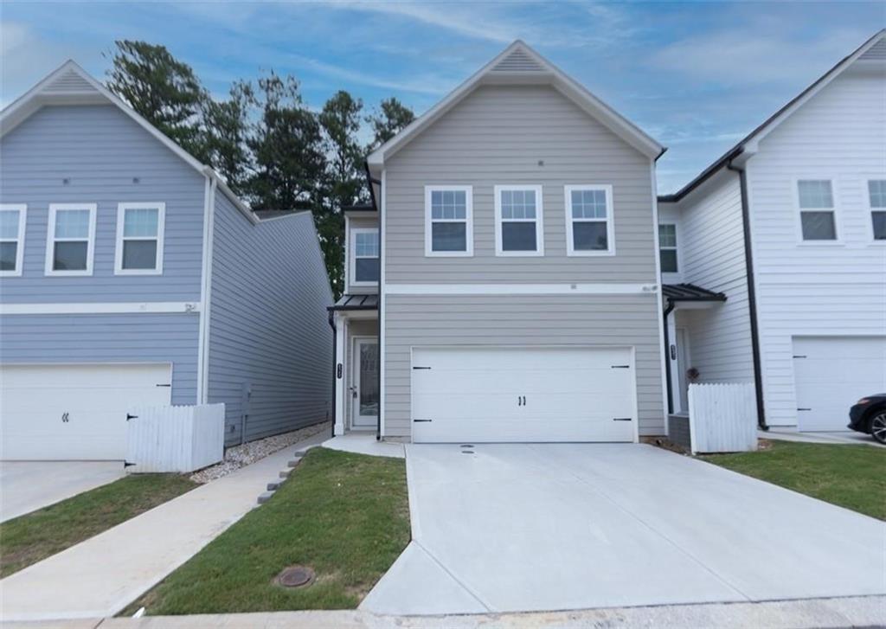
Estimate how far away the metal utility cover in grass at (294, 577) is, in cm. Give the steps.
Opposite edges: (276, 576), (314, 576)
True span ≈ 30.3 cm
Apparent span = 314 - 276 = 38 px
Focal length ≈ 520 px
Depth = focal length × true span / apparent span = 520 × 30.3 / 38 = 414.6 cm
